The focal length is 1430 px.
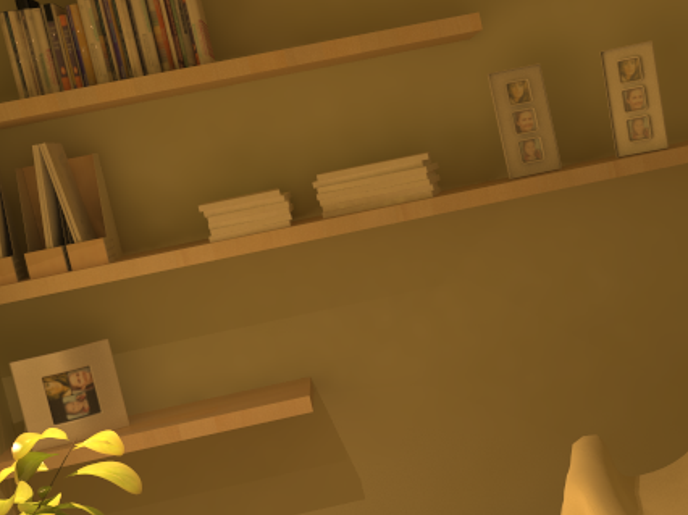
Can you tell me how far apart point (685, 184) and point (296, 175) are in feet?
3.32

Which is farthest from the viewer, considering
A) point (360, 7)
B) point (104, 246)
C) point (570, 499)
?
point (360, 7)

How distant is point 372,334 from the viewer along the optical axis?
12.3 feet

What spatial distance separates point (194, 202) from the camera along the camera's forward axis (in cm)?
371

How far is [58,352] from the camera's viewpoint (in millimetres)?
3498

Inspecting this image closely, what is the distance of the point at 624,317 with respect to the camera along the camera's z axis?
374 centimetres

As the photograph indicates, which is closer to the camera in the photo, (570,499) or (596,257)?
(570,499)

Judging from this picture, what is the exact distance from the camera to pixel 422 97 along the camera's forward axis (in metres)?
3.69

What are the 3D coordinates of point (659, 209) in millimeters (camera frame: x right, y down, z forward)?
(828, -130, 3719)

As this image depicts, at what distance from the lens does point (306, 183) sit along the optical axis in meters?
3.71

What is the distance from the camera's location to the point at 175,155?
3.70 metres

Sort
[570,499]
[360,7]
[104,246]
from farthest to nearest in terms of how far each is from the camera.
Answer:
[360,7], [104,246], [570,499]

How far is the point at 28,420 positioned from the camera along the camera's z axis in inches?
137

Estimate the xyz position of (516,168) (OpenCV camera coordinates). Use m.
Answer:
(0.42, -0.22, 3.54)

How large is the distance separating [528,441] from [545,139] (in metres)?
0.81

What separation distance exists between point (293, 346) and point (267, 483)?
367 millimetres

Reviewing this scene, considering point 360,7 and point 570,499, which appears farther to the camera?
point 360,7

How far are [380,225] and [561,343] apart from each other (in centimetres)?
66

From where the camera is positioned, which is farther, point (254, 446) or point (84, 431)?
point (254, 446)

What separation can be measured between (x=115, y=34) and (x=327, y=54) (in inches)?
19.2

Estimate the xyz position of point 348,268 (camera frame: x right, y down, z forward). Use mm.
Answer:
(12, 30, 3721)

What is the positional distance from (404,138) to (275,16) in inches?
17.1

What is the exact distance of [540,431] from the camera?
376 cm
